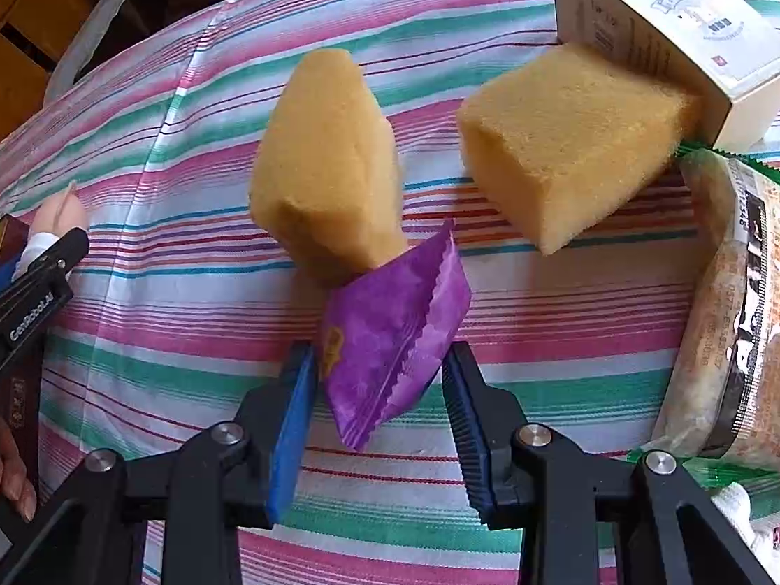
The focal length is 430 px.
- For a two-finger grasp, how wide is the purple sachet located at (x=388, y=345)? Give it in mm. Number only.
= 45
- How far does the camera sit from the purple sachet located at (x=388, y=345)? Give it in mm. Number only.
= 100
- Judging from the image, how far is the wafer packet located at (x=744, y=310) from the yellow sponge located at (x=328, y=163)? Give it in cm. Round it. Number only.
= 12
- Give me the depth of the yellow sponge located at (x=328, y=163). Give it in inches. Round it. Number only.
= 4
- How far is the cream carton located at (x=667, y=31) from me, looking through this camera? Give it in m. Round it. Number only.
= 0.10
